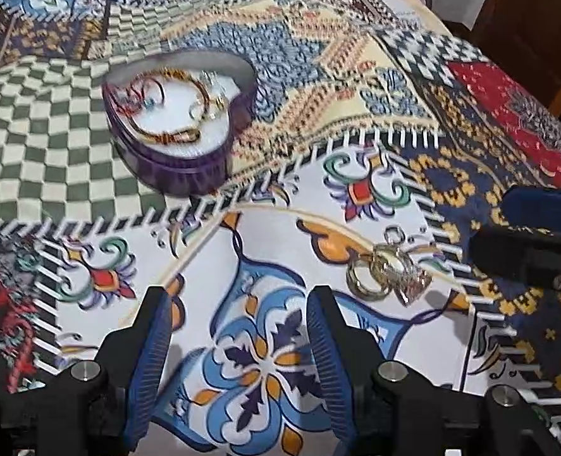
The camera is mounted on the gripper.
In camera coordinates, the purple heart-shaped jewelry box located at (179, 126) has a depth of 0.220 m.
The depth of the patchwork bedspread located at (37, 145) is 0.213 m.
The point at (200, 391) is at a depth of 0.150 m.
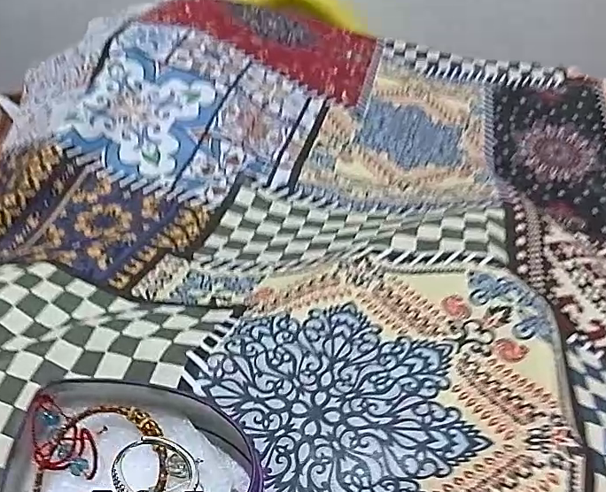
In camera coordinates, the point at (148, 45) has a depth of 0.492 m.
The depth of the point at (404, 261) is 0.317 m.
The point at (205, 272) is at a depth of 0.343 m.
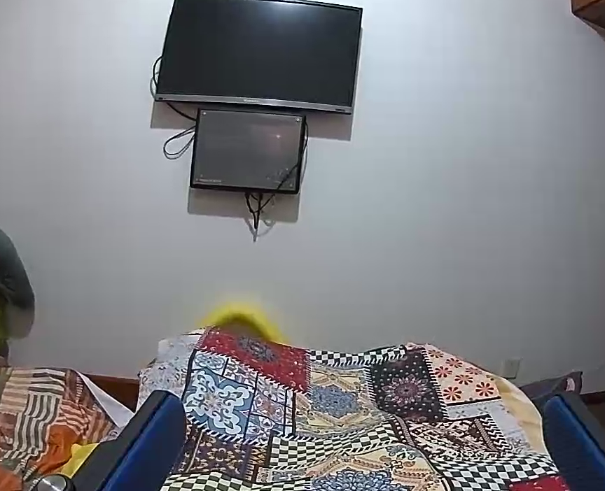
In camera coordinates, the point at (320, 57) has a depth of 1.503 m.
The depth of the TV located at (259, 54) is 1.482 m.
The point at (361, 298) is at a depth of 1.682 m.
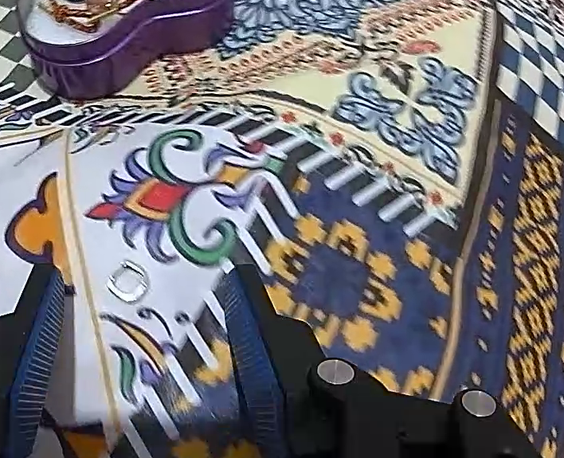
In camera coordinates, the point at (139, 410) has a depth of 0.114 m.
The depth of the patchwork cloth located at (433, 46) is 0.191 m.
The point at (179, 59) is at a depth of 0.210 m.
